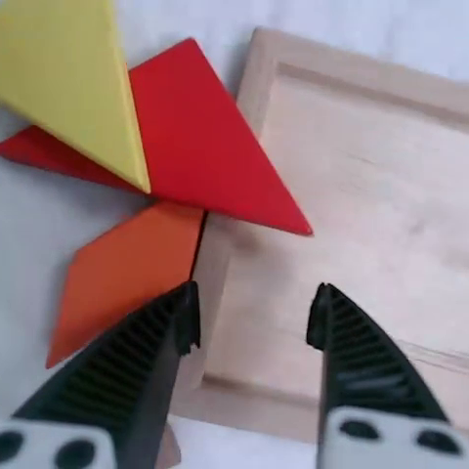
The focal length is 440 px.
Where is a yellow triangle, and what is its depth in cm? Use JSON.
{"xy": [46, 58], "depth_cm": 12.3}
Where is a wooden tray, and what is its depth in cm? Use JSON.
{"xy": [406, 165], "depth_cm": 14.6}
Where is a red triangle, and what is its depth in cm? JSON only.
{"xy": [208, 163], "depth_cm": 12.7}
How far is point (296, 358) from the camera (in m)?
0.14
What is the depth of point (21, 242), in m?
0.14
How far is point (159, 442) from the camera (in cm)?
9.9
